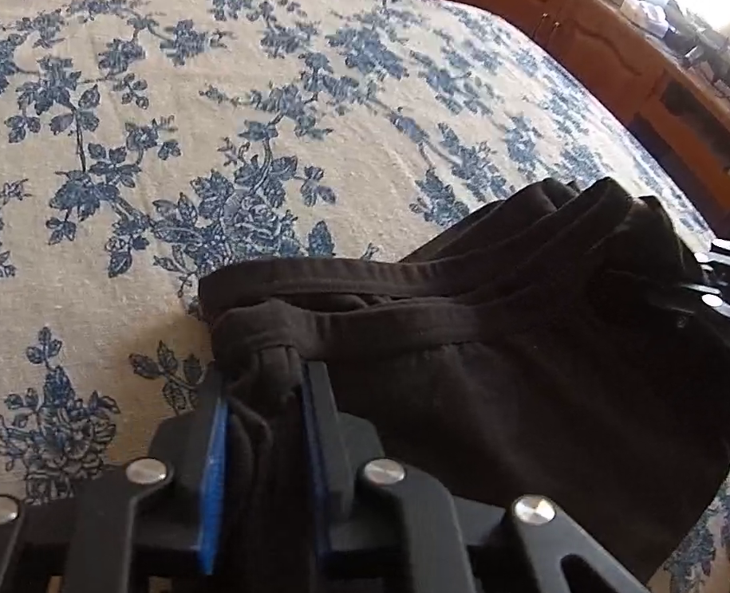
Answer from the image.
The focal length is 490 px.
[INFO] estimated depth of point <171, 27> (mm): 231
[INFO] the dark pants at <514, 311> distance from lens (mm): 159
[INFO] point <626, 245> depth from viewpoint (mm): 161
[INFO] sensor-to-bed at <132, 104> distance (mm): 183
